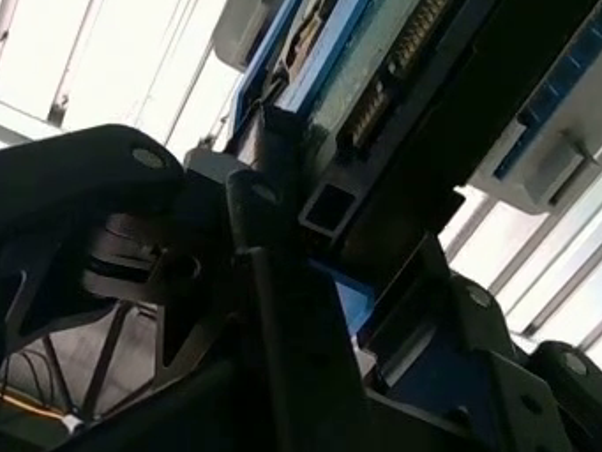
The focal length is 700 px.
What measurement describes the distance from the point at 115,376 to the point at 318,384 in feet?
5.275

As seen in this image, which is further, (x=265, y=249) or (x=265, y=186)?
(x=265, y=186)

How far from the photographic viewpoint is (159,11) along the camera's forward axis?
0.350 metres

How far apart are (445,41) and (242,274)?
4.8 cm

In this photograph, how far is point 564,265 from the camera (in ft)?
1.411

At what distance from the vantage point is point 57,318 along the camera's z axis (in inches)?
3.92

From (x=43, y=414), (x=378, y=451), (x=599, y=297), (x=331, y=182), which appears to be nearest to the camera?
(x=378, y=451)

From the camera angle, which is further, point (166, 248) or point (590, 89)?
point (590, 89)

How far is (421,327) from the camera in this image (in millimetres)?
126

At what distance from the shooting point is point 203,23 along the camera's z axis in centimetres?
35.4

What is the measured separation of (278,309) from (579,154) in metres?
0.310

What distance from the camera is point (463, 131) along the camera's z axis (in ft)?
0.376

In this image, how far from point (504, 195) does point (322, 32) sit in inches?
9.88

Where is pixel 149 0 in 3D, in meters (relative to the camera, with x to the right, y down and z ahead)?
(-0.076, -0.113, 0.347)

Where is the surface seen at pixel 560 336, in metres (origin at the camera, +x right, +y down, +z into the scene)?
(0.169, 0.072, 0.458)

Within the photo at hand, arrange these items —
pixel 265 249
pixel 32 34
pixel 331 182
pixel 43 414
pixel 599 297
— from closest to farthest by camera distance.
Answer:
pixel 265 249, pixel 331 182, pixel 32 34, pixel 599 297, pixel 43 414

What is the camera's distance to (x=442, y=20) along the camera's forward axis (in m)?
0.108

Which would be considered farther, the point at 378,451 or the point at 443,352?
the point at 443,352

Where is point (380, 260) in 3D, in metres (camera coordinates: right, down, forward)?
(0.014, 0.006, 0.127)

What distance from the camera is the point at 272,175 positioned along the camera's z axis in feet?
0.418

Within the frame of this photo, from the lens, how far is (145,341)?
153.6 cm

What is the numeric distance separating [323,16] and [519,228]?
27.6 centimetres

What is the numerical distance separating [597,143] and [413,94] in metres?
0.301
